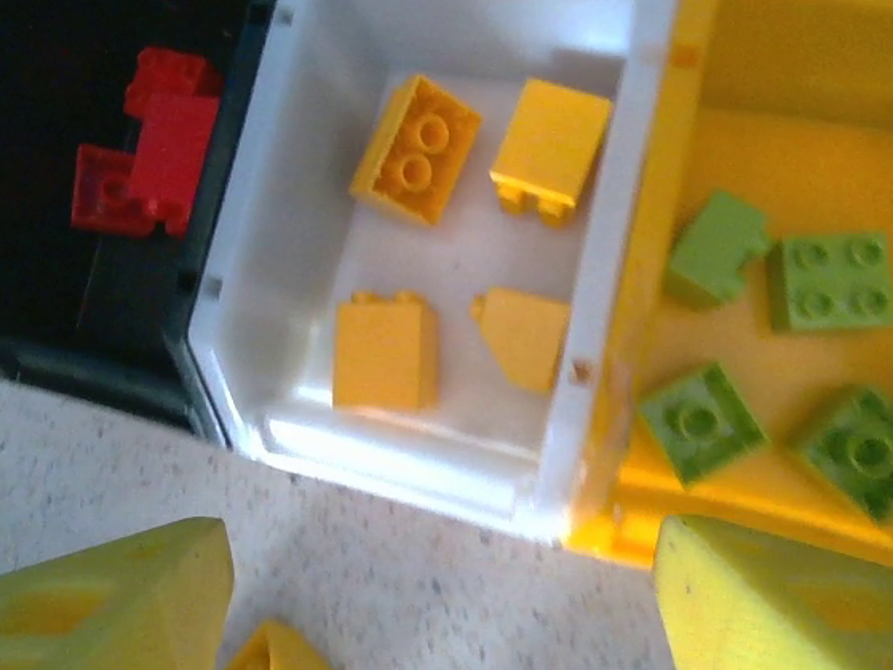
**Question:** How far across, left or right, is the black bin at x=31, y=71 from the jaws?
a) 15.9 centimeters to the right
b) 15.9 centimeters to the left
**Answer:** b

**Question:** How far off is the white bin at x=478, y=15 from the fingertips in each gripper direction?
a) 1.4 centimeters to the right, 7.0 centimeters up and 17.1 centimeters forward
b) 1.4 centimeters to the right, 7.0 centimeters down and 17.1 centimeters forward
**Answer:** a

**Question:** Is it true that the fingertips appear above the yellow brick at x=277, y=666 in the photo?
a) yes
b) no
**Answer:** a

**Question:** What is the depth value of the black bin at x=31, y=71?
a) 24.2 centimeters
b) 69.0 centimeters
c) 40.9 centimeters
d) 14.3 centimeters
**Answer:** a

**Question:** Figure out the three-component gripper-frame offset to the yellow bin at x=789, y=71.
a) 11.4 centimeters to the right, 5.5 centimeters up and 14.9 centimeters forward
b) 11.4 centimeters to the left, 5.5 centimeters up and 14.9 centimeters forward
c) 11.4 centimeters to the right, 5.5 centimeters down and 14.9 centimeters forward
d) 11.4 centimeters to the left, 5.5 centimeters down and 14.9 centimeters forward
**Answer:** a

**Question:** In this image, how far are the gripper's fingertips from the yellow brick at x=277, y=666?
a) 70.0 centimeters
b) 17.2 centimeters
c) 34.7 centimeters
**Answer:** b

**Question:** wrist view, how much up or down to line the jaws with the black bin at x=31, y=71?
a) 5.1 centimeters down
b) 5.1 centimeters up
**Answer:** b

